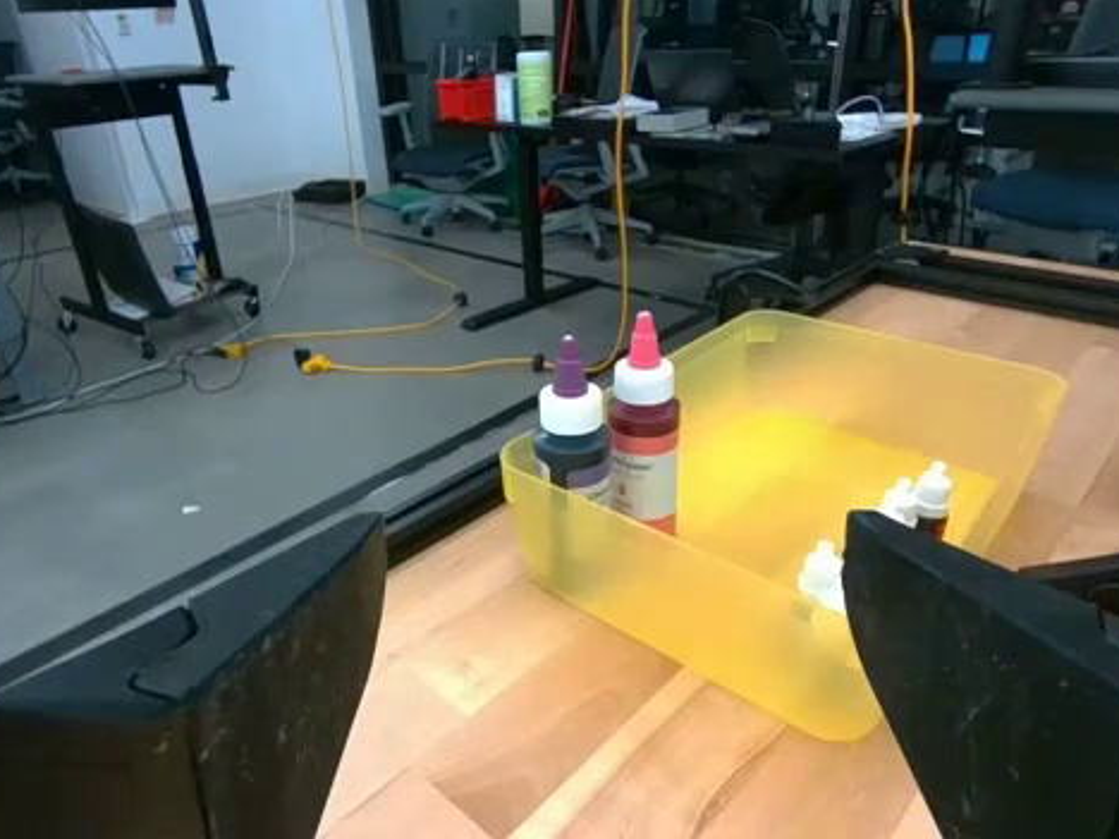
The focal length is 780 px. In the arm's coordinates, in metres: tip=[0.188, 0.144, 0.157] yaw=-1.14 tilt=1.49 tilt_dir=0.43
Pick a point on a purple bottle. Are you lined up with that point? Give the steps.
Purple bottle: pixel (575, 433)
Spot straight below the gripper: below the picture
Error right in the picture ≈ 0.000 m
Error up in the picture ≈ 0.210 m
Picture right, in the arm's axes = (cos(yaw), sin(yaw)) = (cos(-1.14), sin(-1.14)) = (0.418, -0.909)
Picture up, in the arm's axes = (-sin(yaw), cos(yaw)) = (0.909, 0.418)
Move = error right * picture right + error up * picture up = 0.000 * (0.418, -0.909) + 0.210 * (0.909, 0.418) = (0.191, 0.088) m
Target = tip + move = (0.188, 0.144) + (0.191, 0.088) = (0.379, 0.232) m
Length of the move = sqrt(0.191^2 + 0.088^2) = 0.210 m
Lined up (within 0.02 m)? 0.210 >= 0.02, so no
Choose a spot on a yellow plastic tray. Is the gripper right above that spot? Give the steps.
Yellow plastic tray: pixel (830, 405)
Spot straight below the gripper: below the picture
Error right in the picture ≈ 0.168 m
Error up in the picture ≈ 0.364 m
Picture right, in the arm's axes = (cos(yaw), sin(yaw)) = (cos(-1.14), sin(-1.14)) = (0.418, -0.909)
Picture up, in the arm's axes = (-sin(yaw), cos(yaw)) = (0.909, 0.418)
Move = error right * picture right + error up * picture up = 0.168 * (0.418, -0.909) + 0.364 * (0.909, 0.418) = (0.401, -0.001) m
Target = tip + move = (0.188, 0.144) + (0.401, -0.001) = (0.589, 0.143) m
Length of the move = sqrt(0.401^2 + (-0.001)^2) = 0.401 m
Lined up (within 0.02 m)? 0.401 >= 0.02, so no
